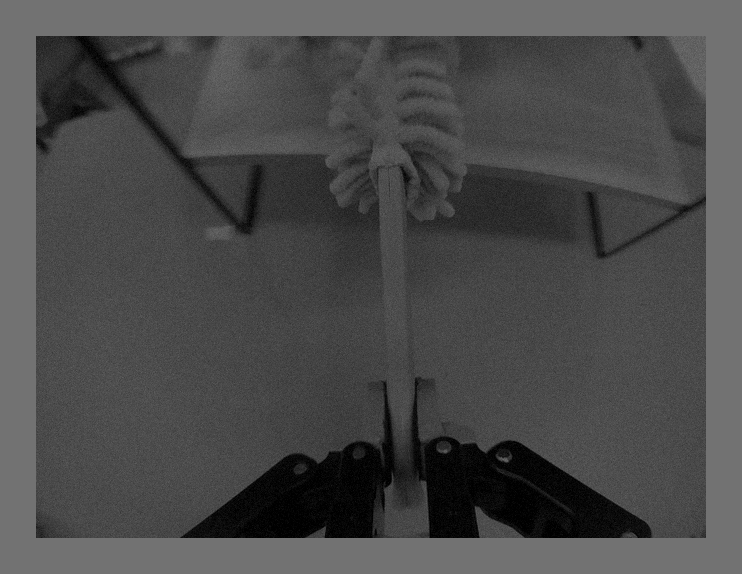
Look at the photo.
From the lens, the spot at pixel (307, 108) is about 23.9 centimeters away.
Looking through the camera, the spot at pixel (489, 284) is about 38.5 centimeters away.
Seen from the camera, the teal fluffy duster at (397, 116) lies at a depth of 15.9 centimeters.
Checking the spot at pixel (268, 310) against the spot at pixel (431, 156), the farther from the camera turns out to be the spot at pixel (268, 310).
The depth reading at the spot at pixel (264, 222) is 39.2 centimeters.
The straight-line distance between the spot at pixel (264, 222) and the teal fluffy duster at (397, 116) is 26.7 centimeters.
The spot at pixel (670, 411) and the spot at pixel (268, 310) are 49.7 centimeters apart.
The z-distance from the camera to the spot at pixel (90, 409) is 34.7 centimeters.
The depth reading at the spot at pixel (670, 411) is 36.0 centimeters.
